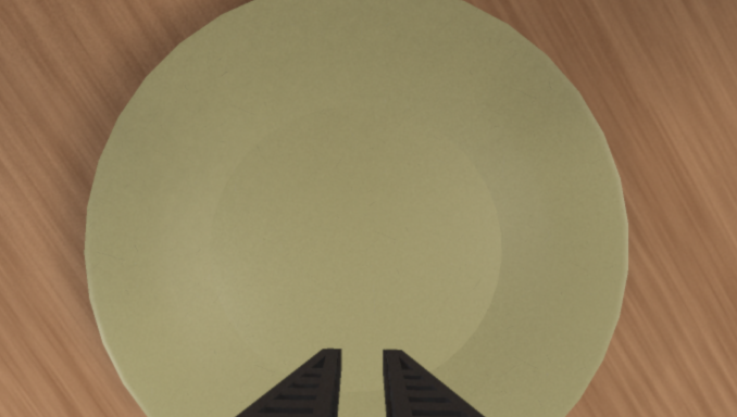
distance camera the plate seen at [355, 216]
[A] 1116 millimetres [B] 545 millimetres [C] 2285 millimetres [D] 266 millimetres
D
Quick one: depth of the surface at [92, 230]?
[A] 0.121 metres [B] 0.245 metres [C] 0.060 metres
B
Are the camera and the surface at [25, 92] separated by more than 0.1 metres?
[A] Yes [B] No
A
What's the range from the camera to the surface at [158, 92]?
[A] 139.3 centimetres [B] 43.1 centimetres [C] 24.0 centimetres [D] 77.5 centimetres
C
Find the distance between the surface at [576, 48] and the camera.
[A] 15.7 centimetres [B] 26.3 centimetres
B
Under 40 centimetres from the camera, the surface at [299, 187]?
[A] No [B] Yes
B
